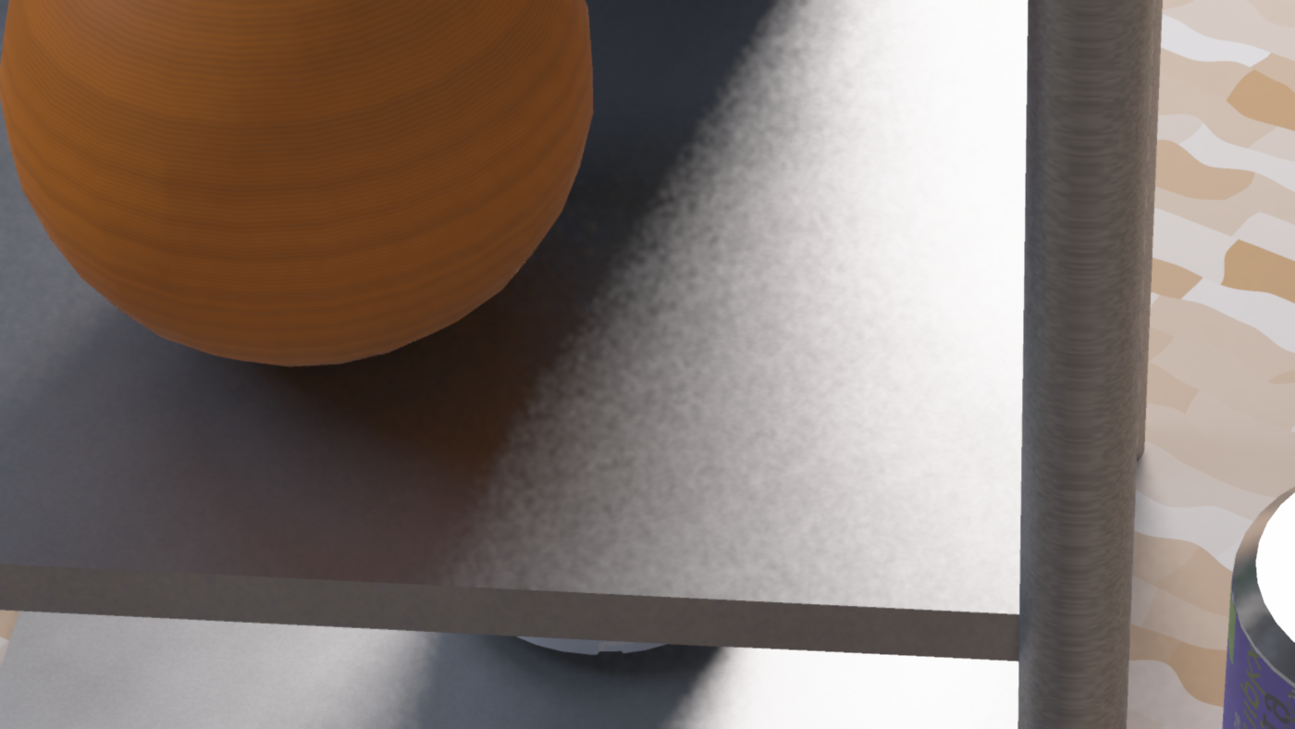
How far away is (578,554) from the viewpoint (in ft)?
1.825

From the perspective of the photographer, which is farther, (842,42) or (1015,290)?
(842,42)

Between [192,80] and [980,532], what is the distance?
12.1 centimetres

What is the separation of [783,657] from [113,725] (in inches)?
5.51

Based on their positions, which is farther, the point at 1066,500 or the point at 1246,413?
the point at 1246,413

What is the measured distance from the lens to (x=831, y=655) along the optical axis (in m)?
0.867

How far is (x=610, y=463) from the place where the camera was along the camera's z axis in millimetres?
569

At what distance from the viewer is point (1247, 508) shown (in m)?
0.906

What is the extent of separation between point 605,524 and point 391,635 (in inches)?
12.71

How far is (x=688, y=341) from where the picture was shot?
58.7cm

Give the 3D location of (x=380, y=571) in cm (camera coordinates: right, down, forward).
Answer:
(-3.6, 2.8, 55.6)

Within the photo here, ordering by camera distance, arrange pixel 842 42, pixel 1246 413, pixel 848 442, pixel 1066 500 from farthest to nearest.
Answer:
1. pixel 1246 413
2. pixel 842 42
3. pixel 848 442
4. pixel 1066 500

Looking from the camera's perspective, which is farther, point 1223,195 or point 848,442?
point 1223,195

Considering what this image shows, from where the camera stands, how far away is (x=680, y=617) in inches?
21.73

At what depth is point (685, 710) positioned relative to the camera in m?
0.857

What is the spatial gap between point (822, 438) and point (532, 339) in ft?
0.152

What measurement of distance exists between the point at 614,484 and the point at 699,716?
0.295 meters

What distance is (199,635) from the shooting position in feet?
2.889

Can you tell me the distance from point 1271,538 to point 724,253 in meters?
0.165

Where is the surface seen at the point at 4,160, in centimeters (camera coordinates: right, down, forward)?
(-9.7, -3.1, 62.6)

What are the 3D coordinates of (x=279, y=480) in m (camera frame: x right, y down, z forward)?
(-0.050, 0.016, 0.570)

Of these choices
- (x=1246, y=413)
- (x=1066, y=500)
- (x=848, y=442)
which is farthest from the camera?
(x=1246, y=413)

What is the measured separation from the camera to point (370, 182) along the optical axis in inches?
21.29
